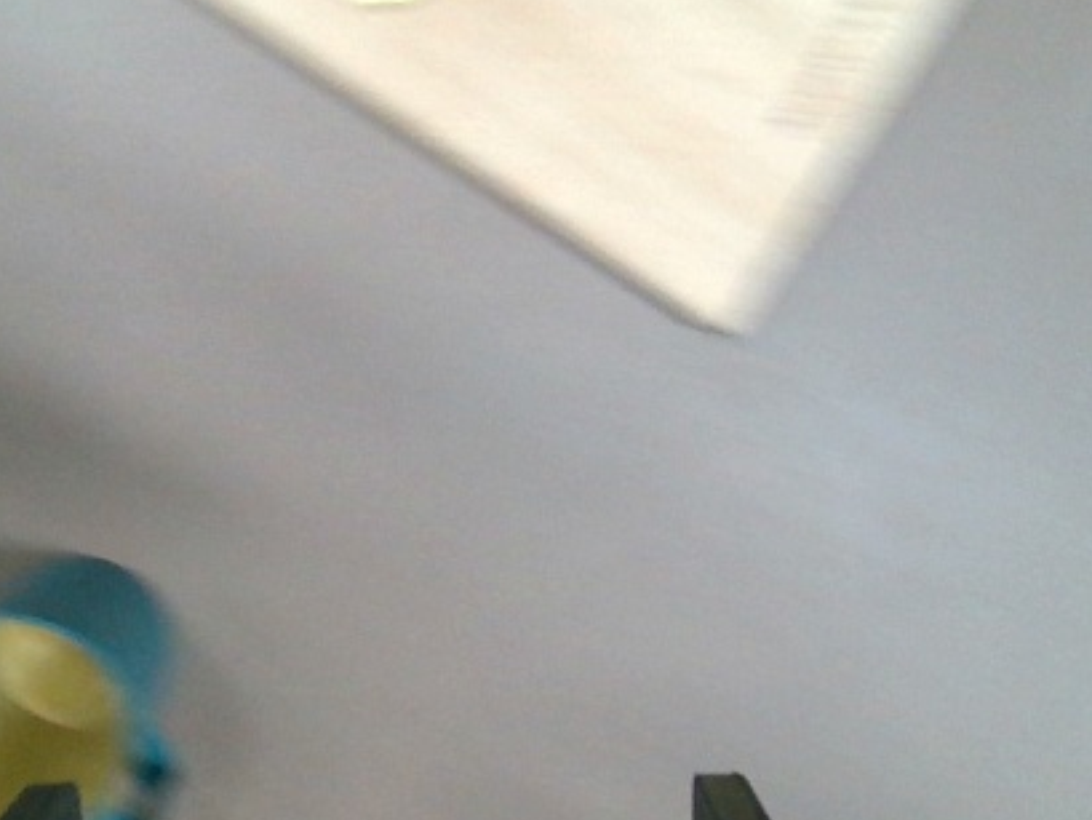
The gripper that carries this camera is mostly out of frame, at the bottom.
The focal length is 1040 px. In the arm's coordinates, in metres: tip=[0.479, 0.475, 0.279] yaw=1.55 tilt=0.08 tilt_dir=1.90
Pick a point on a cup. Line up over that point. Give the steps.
Cup: at (33, 690)
Spot straight below the gripper: (381, 499)
Error right in the picture ≈ -0.143 m
Error up in the picture ≈ -0.072 m
Picture right, in the arm's axes = (cos(yaw), sin(yaw)) = (cos(1.55), sin(1.55)) = (0.021, 1.000)
Picture up, in the arm's axes = (-sin(yaw), cos(yaw)) = (-1.000, 0.021)
Move = error right × picture right + error up × picture up = -0.143 × (0.021, 1.000) + (-0.072) × (-1.000, 0.021) = (0.069, -0.145) m
New position = tip + move = (0.479, 0.475) + (0.069, -0.145) = (0.548, 0.330) m
Distance to move = √(0.069² + (-0.145)²) = 0.161 m
Already lined up (within 0.02 m)? 0.161 ≥ 0.02, so no
